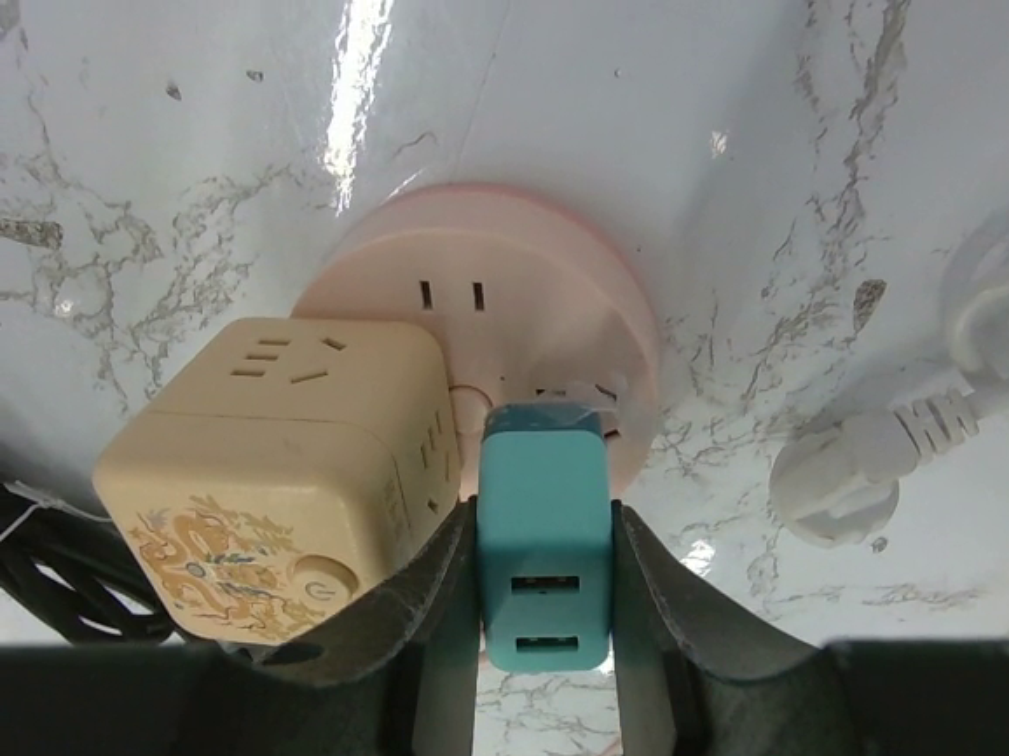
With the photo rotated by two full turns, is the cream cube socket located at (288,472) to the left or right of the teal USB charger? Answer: left
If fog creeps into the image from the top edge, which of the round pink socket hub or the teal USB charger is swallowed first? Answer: the round pink socket hub
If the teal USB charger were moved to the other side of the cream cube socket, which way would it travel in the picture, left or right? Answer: left
